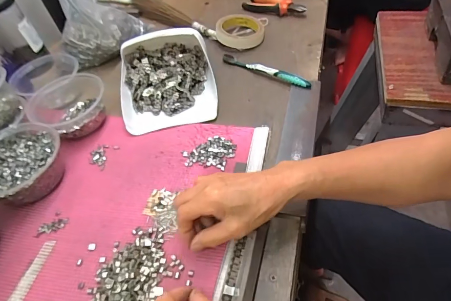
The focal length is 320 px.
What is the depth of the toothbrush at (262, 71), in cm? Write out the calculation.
Edge pixels: (223, 56), (312, 86)
Actual span parallel to the image plane ≈ 17.0 cm
Span in pixels = sqrt((312 - 223)^2 + (86 - 56)^2) = 94 px
Distance from the camera = focal length * actual span / span in pixels = 320 * 17.0 / 94 = 57.9 cm
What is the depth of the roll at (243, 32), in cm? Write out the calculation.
Edge pixels: (215, 32), (264, 32)
Actual span parallel to the image plane ≈ 10.3 cm
Span in pixels = 264 - 215 = 49 px
Distance from the camera = focal length * actual span / span in pixels = 320 * 10.3 / 49 = 67.3 cm
